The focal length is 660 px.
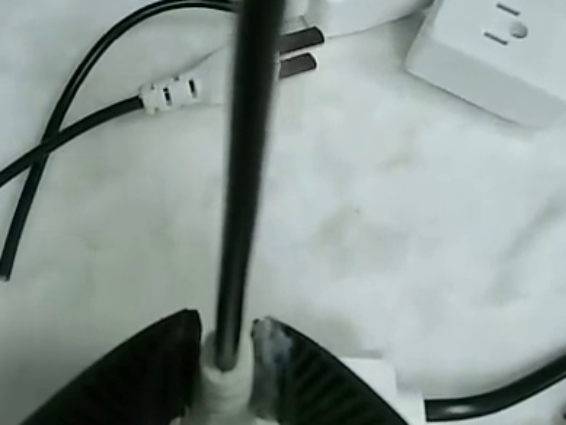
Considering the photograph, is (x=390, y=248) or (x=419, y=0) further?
(x=419, y=0)

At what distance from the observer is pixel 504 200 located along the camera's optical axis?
18.8 centimetres

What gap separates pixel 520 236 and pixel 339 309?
0.056m

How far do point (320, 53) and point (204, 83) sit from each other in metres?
0.037

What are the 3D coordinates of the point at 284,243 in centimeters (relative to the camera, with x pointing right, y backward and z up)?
(0.0, -17.1, -0.8)

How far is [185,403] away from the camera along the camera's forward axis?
124 mm

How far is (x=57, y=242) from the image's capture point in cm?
16.0

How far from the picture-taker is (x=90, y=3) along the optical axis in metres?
0.191

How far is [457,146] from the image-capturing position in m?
0.191

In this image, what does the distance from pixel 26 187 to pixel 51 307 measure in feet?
0.104

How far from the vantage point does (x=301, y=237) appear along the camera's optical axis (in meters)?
0.172

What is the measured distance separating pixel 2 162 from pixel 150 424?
0.093m

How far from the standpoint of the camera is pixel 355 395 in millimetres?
110

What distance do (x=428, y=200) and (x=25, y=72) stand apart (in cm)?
11.5

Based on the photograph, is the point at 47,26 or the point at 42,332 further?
the point at 47,26

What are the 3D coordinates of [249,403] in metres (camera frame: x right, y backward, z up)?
(-0.006, -0.122, -0.036)

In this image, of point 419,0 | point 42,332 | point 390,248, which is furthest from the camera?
point 419,0

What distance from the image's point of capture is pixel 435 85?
0.196 meters

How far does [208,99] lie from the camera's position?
0.182 meters

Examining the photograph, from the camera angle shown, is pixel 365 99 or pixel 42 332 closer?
pixel 42 332

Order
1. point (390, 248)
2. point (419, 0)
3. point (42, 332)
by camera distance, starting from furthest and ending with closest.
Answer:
point (419, 0) → point (390, 248) → point (42, 332)

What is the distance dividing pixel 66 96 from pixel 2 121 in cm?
1.8

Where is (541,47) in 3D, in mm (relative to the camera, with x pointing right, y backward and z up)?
(71, -191, 46)
